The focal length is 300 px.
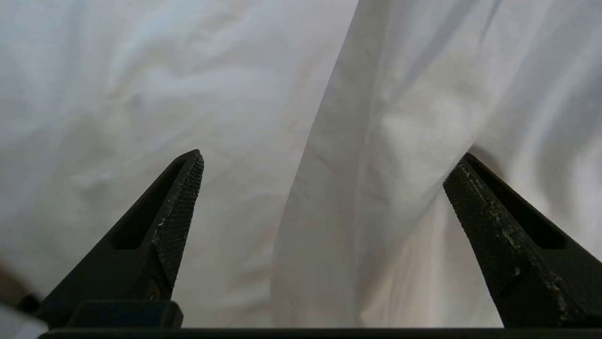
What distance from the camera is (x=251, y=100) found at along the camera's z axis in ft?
0.780

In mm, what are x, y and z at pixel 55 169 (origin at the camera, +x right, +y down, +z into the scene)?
(-178, 0, 218)

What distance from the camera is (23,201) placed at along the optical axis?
23.1 centimetres

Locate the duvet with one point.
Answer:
(376,165)

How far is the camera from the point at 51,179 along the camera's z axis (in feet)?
0.726

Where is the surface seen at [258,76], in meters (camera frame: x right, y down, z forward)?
(-0.034, -0.075, 0.242)

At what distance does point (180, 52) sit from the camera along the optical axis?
0.227 meters

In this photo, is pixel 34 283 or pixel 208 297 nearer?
pixel 208 297

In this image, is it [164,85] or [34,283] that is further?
[34,283]

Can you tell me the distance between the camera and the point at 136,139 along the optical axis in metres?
0.218

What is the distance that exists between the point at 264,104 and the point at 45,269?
26.0cm

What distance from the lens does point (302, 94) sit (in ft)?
0.800

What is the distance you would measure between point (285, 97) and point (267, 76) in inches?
0.88

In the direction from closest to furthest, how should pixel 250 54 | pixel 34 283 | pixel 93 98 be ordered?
pixel 93 98 < pixel 250 54 < pixel 34 283

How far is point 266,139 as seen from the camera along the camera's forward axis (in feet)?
0.781

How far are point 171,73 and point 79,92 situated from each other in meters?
0.062

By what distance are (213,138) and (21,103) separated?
0.419 ft

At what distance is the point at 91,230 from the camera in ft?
0.783
